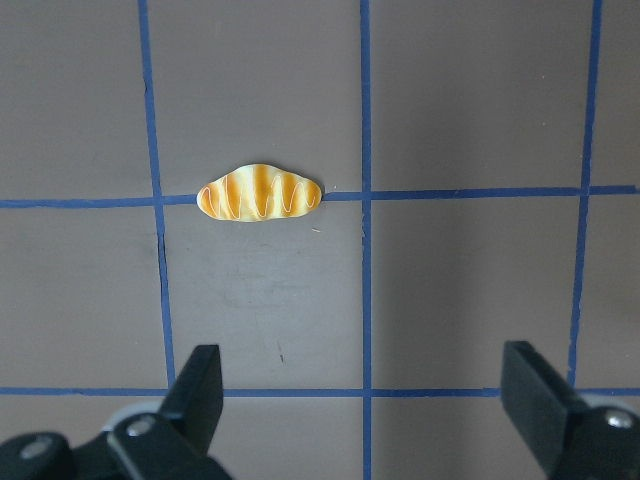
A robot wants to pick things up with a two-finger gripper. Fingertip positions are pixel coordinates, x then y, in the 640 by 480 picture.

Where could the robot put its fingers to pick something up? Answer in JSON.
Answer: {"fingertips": [[255, 154], [266, 227]]}

